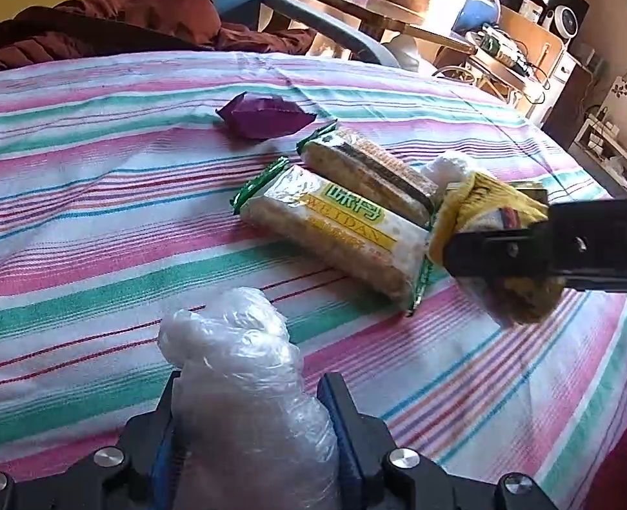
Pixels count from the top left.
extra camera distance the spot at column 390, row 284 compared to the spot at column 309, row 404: 10.2 centimetres
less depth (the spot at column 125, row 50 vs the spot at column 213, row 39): The spot at column 125, row 50
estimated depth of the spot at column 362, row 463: 7.6 centimetres
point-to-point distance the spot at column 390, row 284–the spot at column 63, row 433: 15.7 centimetres
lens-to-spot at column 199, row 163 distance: 23.4 centimetres
